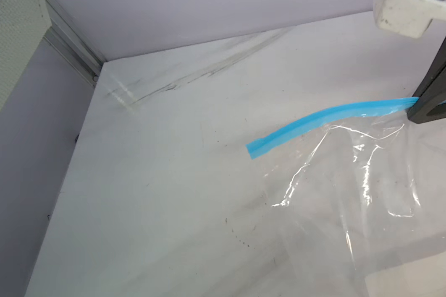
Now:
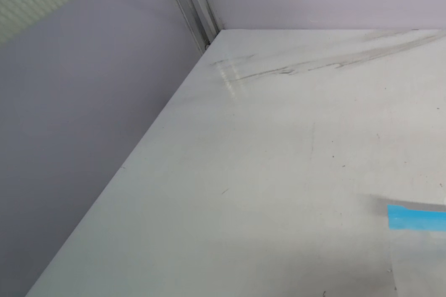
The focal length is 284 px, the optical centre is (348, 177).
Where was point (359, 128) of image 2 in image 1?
[232, 117]
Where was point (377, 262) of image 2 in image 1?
[254, 193]
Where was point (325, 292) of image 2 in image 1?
[227, 217]
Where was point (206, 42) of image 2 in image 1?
[93, 74]
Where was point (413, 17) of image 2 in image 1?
[261, 20]
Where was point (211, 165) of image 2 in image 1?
[133, 170]
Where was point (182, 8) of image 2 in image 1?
[61, 52]
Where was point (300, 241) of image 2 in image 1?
[207, 196]
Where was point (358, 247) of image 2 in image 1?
[242, 188]
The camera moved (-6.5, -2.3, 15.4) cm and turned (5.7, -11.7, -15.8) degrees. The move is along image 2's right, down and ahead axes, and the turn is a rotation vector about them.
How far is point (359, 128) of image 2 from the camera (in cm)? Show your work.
Same point in image 1: (232, 117)
Lens distortion: small
Corrected for the turn = (232, 117) rotated by (-5.7, 11.7, 15.8) degrees = (311, 129)
Shift in x = 311 − 359 = -48 px
Pixels from centre = 311 − 348 = -37 px
Depth = (focal length × move right − pixels from centre × move ahead) / shift = (284 × (-6.5) − (-37) × 15.4) / (-48) = (-1846 − (-569.8)) / (-48) = -1276.2 / (-48) = 26.6 cm
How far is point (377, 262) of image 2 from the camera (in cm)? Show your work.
Same point in image 1: (254, 193)
Lens distortion: small, but non-square pixels can throw off triangulation
Depth ≈ 18.5 cm
